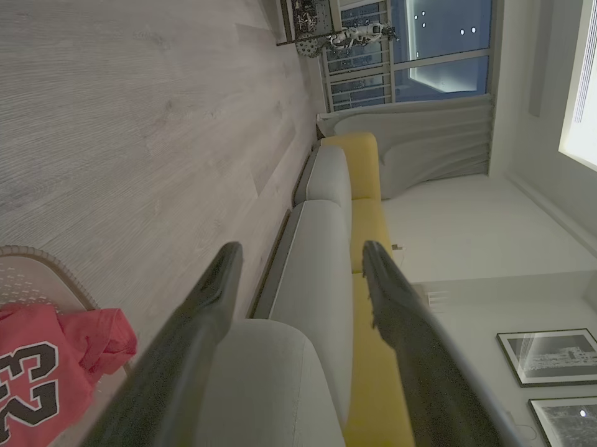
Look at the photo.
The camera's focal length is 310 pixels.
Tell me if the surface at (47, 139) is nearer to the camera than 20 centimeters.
No.
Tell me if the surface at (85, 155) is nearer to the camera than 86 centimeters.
Yes.
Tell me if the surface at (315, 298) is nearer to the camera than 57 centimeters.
No.
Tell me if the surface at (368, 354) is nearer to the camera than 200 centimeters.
Yes.
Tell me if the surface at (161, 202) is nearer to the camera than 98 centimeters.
Yes.
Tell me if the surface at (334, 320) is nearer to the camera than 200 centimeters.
Yes.
